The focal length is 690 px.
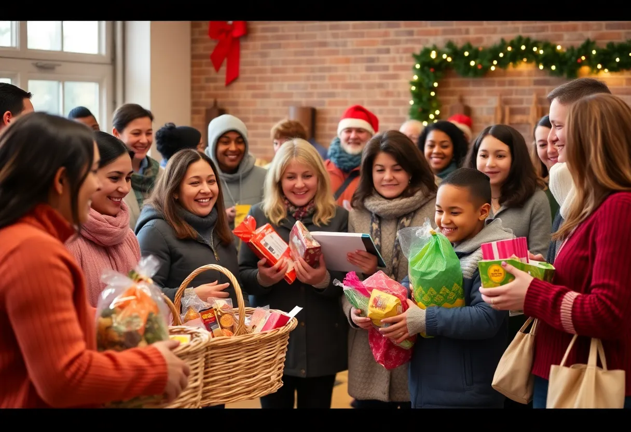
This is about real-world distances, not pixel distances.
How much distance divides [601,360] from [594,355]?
0.04 m

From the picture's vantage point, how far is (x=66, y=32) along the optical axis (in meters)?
6.10

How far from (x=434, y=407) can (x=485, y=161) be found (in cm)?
123

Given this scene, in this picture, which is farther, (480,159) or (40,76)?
(40,76)

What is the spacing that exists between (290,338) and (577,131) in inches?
65.5

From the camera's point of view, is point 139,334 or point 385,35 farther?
point 385,35

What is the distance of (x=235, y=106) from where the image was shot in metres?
7.35

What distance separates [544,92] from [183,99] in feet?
11.8

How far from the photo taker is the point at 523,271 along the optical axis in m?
1.87

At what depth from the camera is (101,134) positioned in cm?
231

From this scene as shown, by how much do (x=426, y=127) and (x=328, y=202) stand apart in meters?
1.30

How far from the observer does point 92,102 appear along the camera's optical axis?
6.40 meters

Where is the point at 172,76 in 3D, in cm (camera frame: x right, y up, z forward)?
(-146, 142, 705)

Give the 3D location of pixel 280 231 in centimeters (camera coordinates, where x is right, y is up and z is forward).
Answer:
(-15, -7, 305)

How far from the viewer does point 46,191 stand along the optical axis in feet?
4.59

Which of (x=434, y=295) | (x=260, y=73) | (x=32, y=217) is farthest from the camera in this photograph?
(x=260, y=73)

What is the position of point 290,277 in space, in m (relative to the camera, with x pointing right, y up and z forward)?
(-0.10, -0.25, 2.84)

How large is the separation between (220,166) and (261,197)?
302mm

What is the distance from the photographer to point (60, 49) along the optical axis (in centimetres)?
606

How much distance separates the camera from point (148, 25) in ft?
21.5

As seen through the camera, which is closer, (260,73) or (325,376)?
(325,376)

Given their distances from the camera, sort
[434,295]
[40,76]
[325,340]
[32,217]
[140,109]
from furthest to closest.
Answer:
[40,76]
[140,109]
[325,340]
[434,295]
[32,217]

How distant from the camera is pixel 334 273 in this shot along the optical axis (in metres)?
2.99
